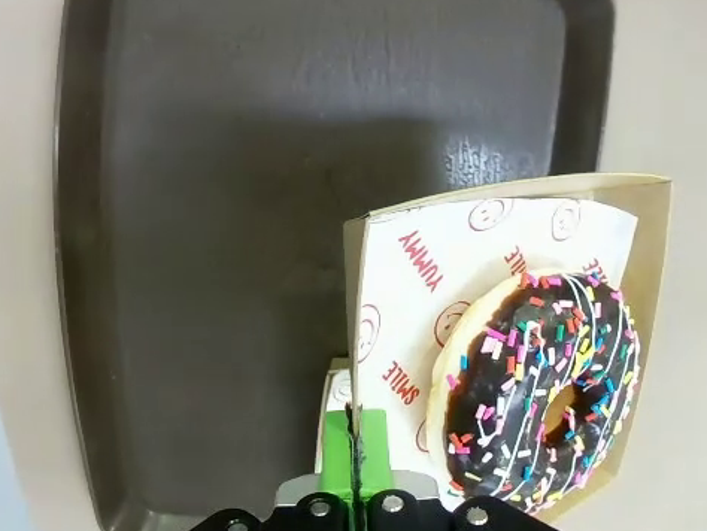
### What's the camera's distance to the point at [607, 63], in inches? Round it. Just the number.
10

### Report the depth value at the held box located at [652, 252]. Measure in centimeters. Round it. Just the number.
18

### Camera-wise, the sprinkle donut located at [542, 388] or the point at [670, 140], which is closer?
sprinkle donut located at [542, 388]

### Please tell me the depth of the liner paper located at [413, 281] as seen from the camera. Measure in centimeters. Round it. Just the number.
15

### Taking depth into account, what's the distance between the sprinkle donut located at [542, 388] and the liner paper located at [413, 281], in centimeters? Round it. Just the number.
6

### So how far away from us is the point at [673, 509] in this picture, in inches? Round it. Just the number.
17

